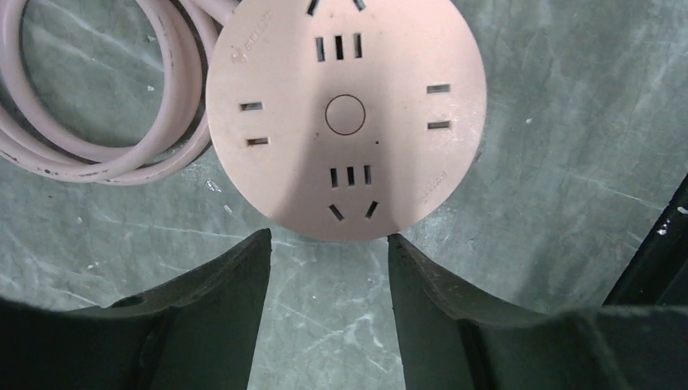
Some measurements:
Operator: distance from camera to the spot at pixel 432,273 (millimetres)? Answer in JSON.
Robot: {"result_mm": 97}
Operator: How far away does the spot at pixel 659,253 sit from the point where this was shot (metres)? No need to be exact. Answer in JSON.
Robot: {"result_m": 0.17}
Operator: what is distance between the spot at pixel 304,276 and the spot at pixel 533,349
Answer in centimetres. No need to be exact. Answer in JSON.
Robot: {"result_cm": 15}
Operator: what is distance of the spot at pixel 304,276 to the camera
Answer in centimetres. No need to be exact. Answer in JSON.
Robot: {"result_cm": 18}
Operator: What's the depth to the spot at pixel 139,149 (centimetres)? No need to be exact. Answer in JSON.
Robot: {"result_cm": 14}
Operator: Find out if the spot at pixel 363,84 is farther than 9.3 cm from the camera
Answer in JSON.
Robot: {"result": true}
